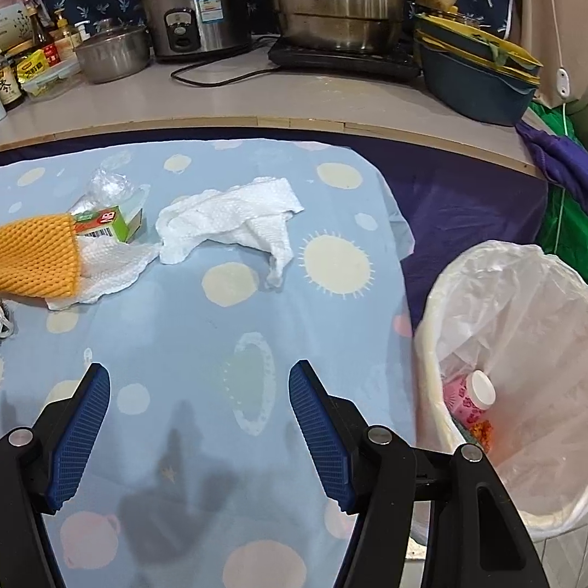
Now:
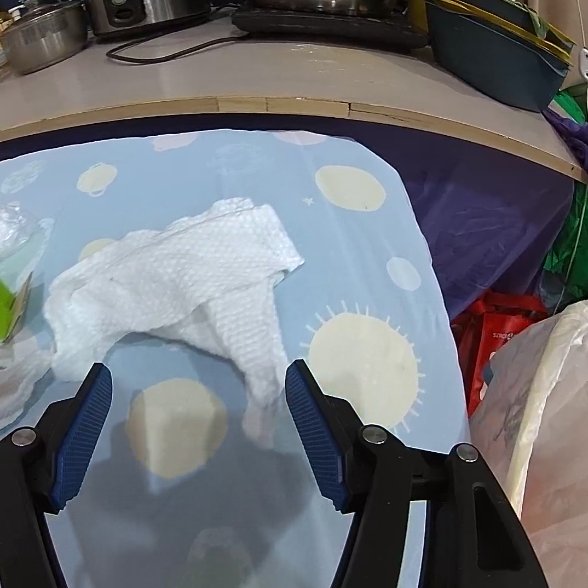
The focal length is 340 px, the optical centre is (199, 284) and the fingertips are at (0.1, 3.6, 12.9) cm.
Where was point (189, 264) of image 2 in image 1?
[241, 203]
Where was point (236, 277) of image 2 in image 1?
[266, 210]
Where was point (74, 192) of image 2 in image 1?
[162, 171]
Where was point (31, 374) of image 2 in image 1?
[146, 257]
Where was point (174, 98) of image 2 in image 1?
[225, 115]
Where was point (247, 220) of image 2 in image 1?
[272, 185]
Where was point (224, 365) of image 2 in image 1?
[257, 252]
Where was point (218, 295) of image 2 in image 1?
[256, 217]
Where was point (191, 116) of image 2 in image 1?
[238, 128]
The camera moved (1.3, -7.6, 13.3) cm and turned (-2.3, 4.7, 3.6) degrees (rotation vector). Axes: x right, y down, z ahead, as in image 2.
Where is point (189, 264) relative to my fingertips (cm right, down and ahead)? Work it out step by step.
Match in image 1: (241, 203)
Lens distortion: small
Corrected for the turn = (241, 203) rotated by (2.3, -4.7, -3.6) degrees = (208, 187)
Shift in y = 187 − 264 = -77 px
Pixels from centre = 187 − 284 = -97 px
Depth = (focal length × move down − pixels from centre × move ahead) / shift = (340 × (-7.6) − (-97) × 13.3) / (-77) = (-2584 − (-1290.1)) / (-77) = -1293.9 / (-77) = 16.8 cm
Right of the camera = (x − centre x) × depth / focal length = (189 − 199) × 16.8 / 340 = -0.5 cm
Down from the camera = (y − centre y) × depth / focal length = (264 − 284) × 16.8 / 340 = -1.0 cm
From the fingertips = (right, down, depth) − fingertips = (-0.5, -1.0, 16.8) − (0.1, 3.6, 12.9) = (-0.6, -4.6, 3.9) cm
If I closed now, would that point be between the fingertips? no
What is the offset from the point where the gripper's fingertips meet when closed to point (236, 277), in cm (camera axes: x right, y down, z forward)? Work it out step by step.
Match in image 1: (266, 210)
Lens distortion: small
Corrected for the turn = (266, 210) rotated by (2.3, -4.7, -3.6) degrees = (233, 193)
Shift in y = 193 − 277 = -84 px
Pixels from centre = 193 − 284 = -91 px
Depth = (focal length × move down − pixels from centre × move ahead) / shift = (340 × (-7.6) − (-91) × 13.3) / (-84) = (-2584 − (-1210.3)) / (-84) = -1373.7 / (-84) = 16.4 cm
Right of the camera = (x − centre x) × depth / focal length = (236 − 199) × 16.4 / 340 = 1.8 cm
Down from the camera = (y − centre y) × depth / focal length = (277 − 284) × 16.4 / 340 = -0.3 cm
From the fingertips = (right, down, depth) − fingertips = (1.8, -0.3, 16.4) − (0.1, 3.6, 12.9) = (1.7, -3.9, 3.5) cm
If I closed now, would that point be between the fingertips? no
